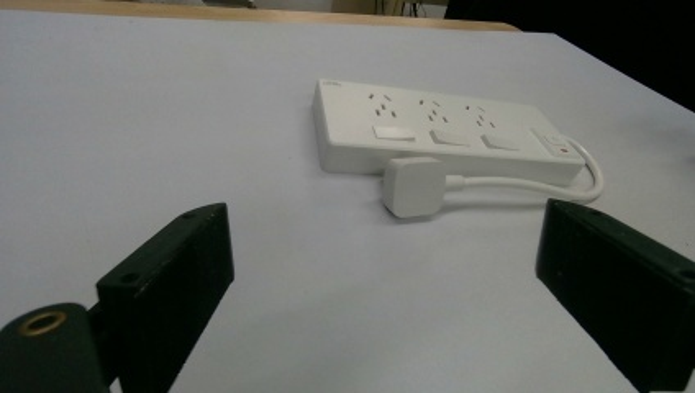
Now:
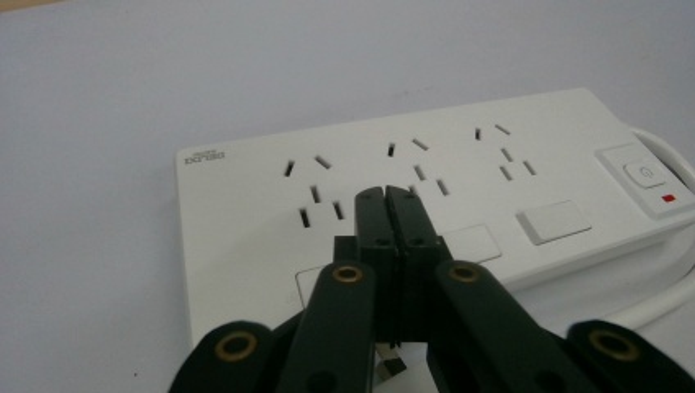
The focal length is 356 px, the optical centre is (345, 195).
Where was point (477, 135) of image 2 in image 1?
[467, 108]
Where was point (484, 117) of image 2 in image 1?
[473, 103]
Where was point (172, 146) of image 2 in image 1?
[304, 88]
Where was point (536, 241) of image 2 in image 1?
[488, 146]
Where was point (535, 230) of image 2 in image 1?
[489, 142]
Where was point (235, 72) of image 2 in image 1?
[337, 68]
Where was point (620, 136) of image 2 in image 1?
[547, 127]
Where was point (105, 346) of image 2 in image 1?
[276, 146]
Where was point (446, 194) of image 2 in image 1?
[446, 122]
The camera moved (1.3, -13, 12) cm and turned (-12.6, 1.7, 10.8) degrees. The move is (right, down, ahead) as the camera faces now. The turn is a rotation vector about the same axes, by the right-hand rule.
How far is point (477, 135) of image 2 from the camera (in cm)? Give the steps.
Match in image 1: (467, 108)
Lens distortion: small
With the camera's turn undone = (467, 108) rotated by (12.6, -1.7, -10.8) degrees = (438, -2)
Disparity in y = -2 - 135 = -137 px
Pixels from centre = -2 - 195 = -197 px
Depth = (focal length * move down - pixels from centre * move ahead) / disparity = (356 * (-13) - (-197) * 12) / (-137) = (-4628 - (-2364)) / (-137) = -2264 / (-137) = 16.5 cm
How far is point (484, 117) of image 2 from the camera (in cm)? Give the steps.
Match in image 1: (473, 103)
Lens distortion: small
With the camera's turn undone = (473, 103) rotated by (12.6, -1.7, -10.8) degrees = (444, -10)
Disparity in y = -10 - 117 = -127 px
Pixels from centre = -10 - 195 = -205 px
Depth = (focal length * move down - pixels from centre * move ahead) / disparity = (356 * (-13) - (-205) * 12) / (-127) = (-4628 - (-2460)) / (-127) = -2168 / (-127) = 17.1 cm
